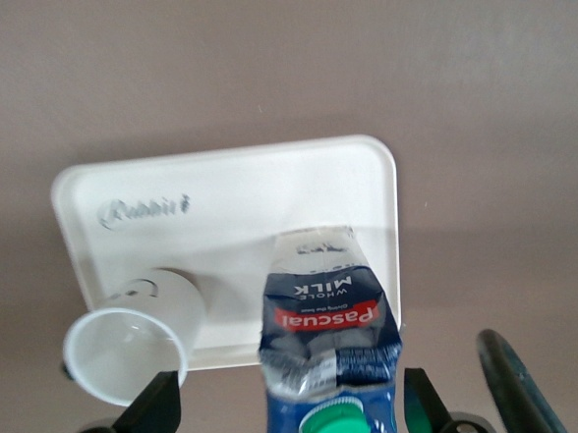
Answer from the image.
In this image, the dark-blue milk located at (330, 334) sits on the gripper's right.
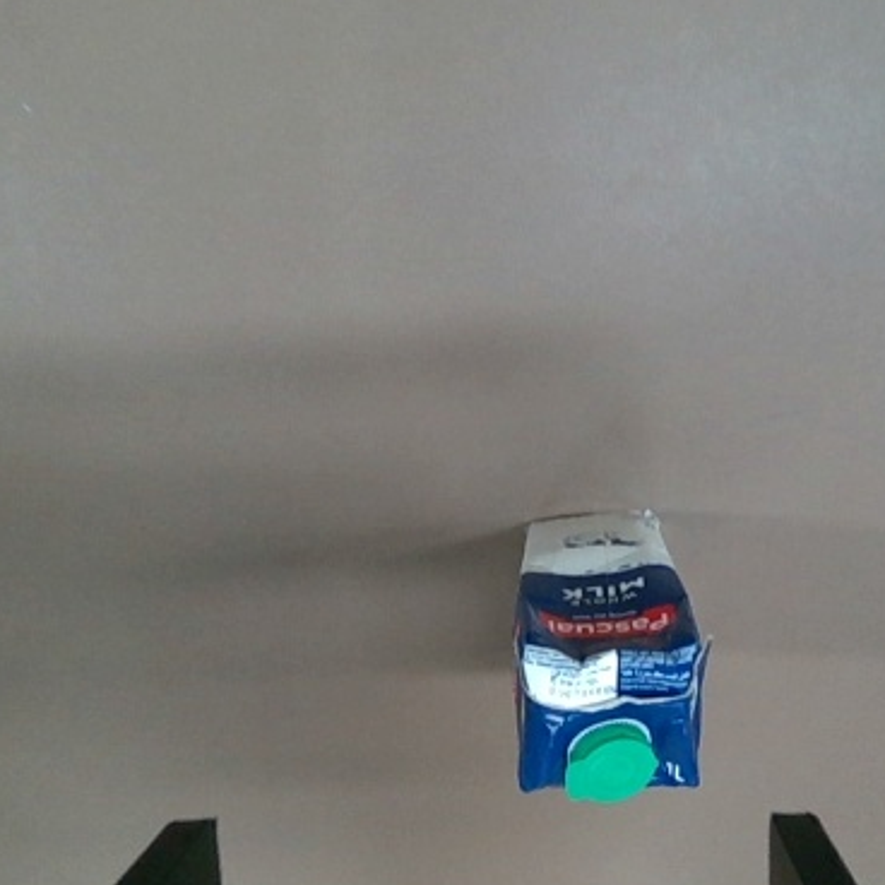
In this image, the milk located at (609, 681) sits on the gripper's right.
